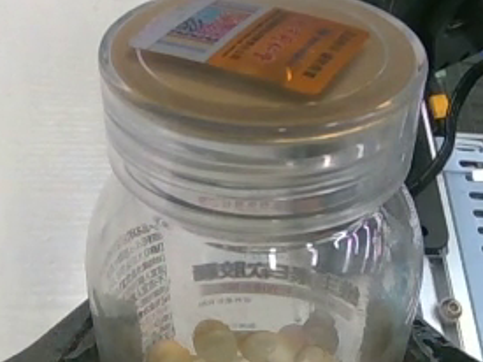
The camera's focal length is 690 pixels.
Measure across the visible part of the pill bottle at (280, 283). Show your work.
Physical size ≈ 4.8 cm
Edge pixels: (88, 280), (418, 286)
Apparent size = √((418 - 88)² + (286 - 280)²) = 330 px
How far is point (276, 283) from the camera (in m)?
0.09
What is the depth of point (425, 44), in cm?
27.2
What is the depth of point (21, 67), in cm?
34.5
